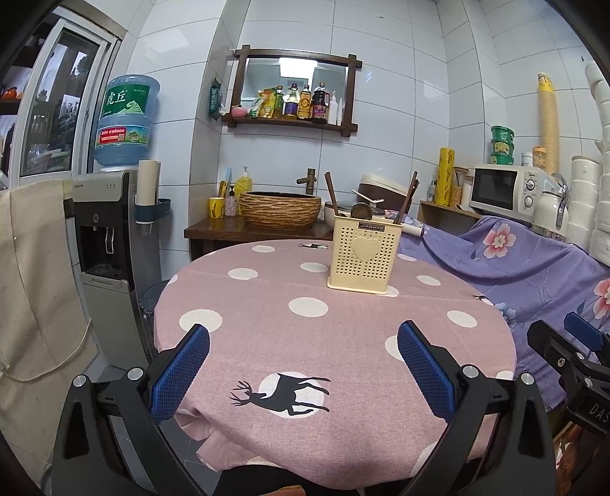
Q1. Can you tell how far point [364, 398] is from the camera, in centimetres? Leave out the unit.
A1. 22.3

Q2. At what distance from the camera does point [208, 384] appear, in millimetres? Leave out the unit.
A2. 219

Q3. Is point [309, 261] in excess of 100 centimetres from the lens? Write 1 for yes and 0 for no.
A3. 0

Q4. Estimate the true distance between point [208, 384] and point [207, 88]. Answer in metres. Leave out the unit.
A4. 1.155

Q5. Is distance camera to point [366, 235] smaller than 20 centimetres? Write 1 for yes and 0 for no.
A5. 0

